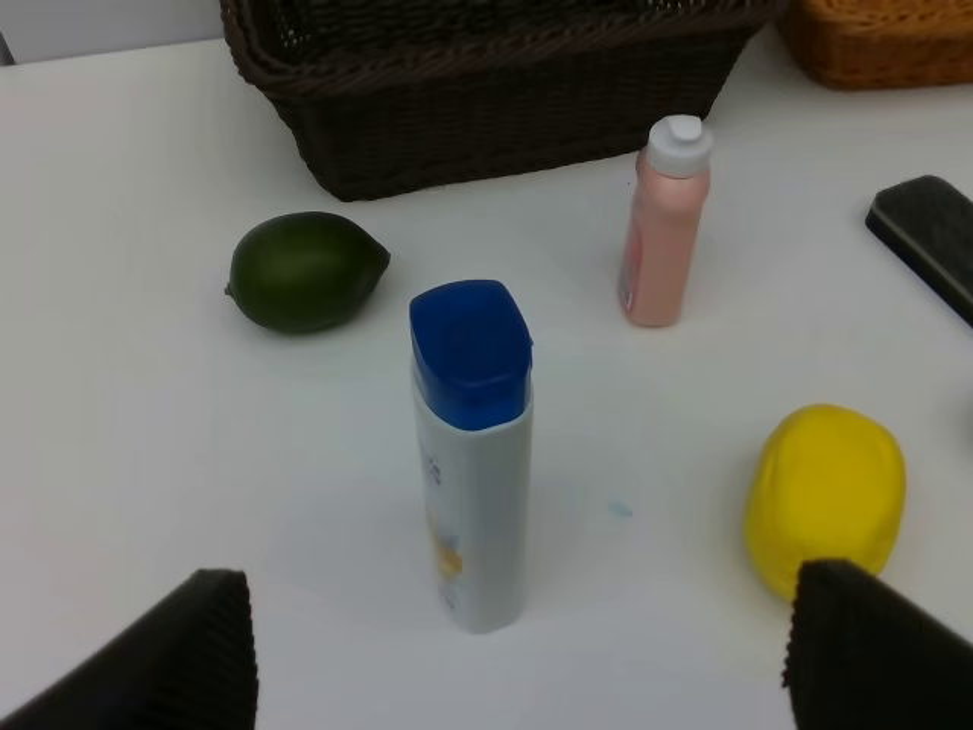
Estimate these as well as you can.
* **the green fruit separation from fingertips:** 34.6 centimetres
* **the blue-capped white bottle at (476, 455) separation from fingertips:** 14.6 centimetres
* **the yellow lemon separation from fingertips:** 27.0 centimetres
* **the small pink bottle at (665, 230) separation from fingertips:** 32.9 centimetres
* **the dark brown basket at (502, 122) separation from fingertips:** 42.3 centimetres
